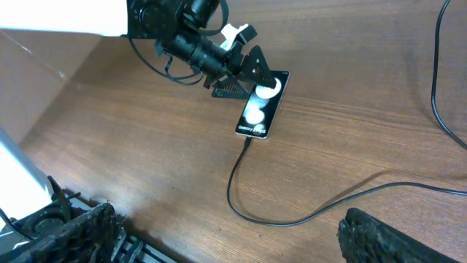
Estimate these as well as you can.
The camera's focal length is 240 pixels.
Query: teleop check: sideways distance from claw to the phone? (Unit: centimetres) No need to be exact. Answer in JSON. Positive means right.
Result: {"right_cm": 5}
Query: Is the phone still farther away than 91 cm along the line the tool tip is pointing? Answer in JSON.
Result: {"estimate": false}
